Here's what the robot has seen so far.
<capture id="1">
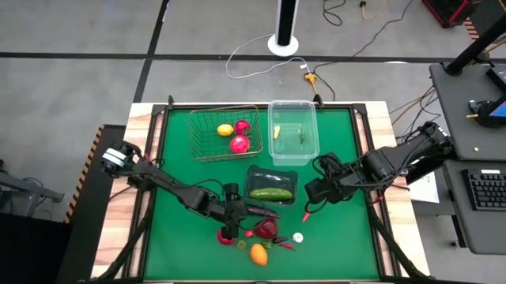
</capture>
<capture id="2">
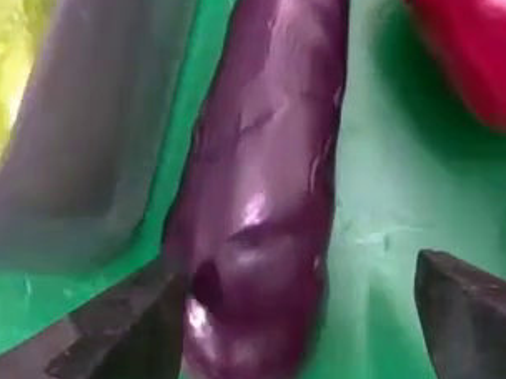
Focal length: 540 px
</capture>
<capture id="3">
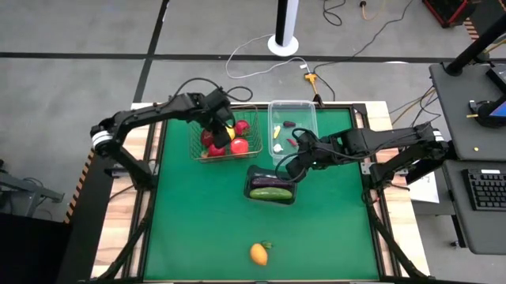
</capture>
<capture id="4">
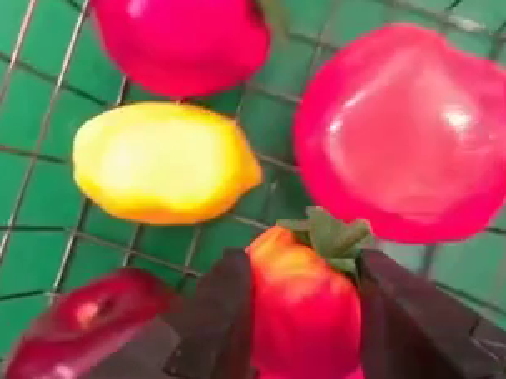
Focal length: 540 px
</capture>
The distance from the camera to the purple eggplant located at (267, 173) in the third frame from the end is 11.6 cm.
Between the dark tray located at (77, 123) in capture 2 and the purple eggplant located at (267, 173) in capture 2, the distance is 4.0 cm.
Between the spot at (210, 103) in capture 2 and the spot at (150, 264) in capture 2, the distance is 4.8 cm.
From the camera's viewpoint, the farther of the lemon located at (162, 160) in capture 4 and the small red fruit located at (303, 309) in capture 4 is the lemon.
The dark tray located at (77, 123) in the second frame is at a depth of 10.1 cm.
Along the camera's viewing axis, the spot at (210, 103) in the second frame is 13.1 cm out.
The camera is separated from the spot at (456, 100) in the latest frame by 17.8 cm.
